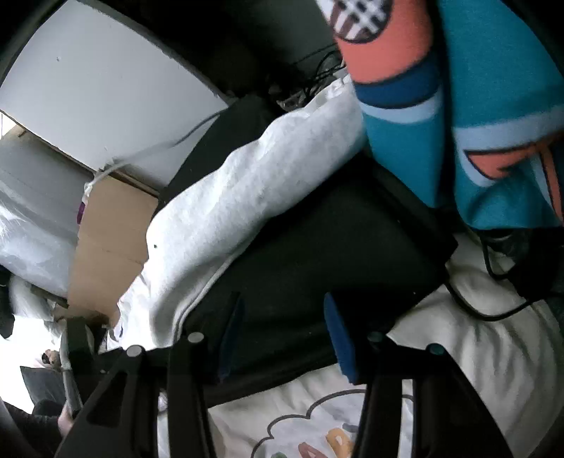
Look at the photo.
(1) i need the depth for pixel (147, 143)
Use inches.
Solution: 11
(2) Looking at this photo, what's the depth of pixel (293, 368), in inches?
Solution: 5
(3) How far from the camera would you say pixel (107, 315) is, in inches?
Solution: 23
(4) Check whether pixel (126, 117) lies at a greater depth than pixel (112, 310). (yes/no)
Solution: No
